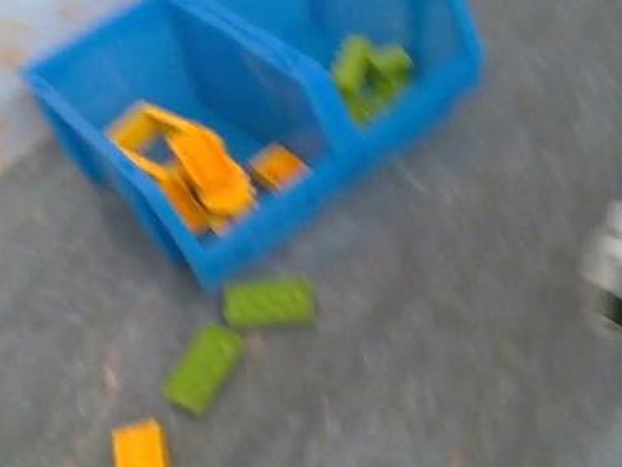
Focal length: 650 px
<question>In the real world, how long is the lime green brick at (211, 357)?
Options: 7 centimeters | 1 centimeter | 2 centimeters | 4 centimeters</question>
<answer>7 centimeters</answer>
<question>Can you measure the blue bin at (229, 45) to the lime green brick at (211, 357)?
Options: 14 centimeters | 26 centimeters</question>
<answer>26 centimeters</answer>
